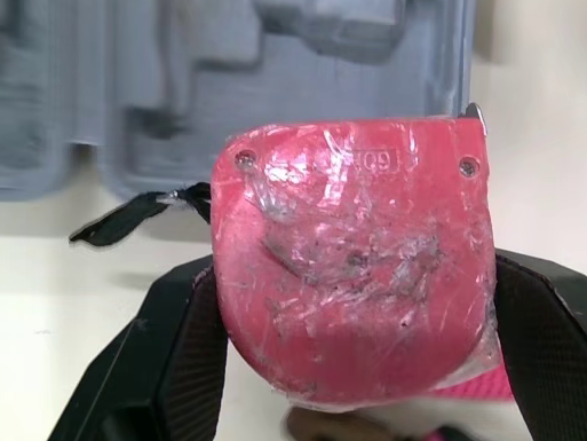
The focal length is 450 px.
Is the spot at pixel (95, 16) or is the pink tape measure @ (350, 254) the farther one from the camera?
a. the pink tape measure @ (350, 254)
b. the spot at pixel (95, 16)
b
Work out which of the spot at pixel (131, 26) and the spot at pixel (401, 376) is closer to the camera.
a. the spot at pixel (401, 376)
b. the spot at pixel (131, 26)
a
Need the farther of the spot at pixel (239, 72) and the spot at pixel (320, 135) from the camera.
a. the spot at pixel (320, 135)
b. the spot at pixel (239, 72)
b
What depth would a depth sensor at the camera report for the spot at pixel (17, 79)?
a. 48 cm
b. 22 cm
c. 32 cm
d. 15 cm
d
Report the depth value at the spot at pixel (244, 206).
a. 9 cm
b. 4 cm
a
